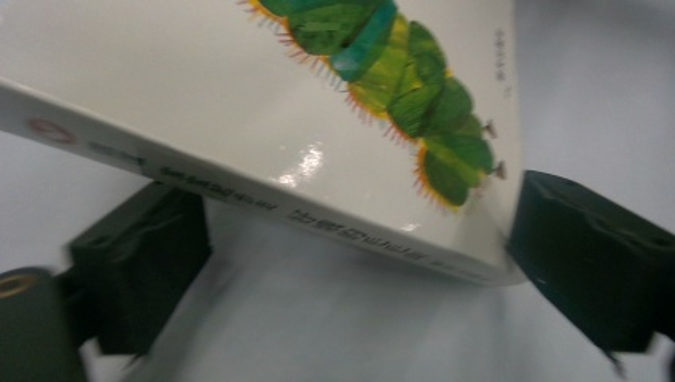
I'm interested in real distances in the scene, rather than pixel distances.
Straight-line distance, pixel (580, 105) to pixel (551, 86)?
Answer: 0.016m
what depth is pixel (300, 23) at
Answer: 0.076m
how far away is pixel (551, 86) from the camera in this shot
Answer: 0.170m
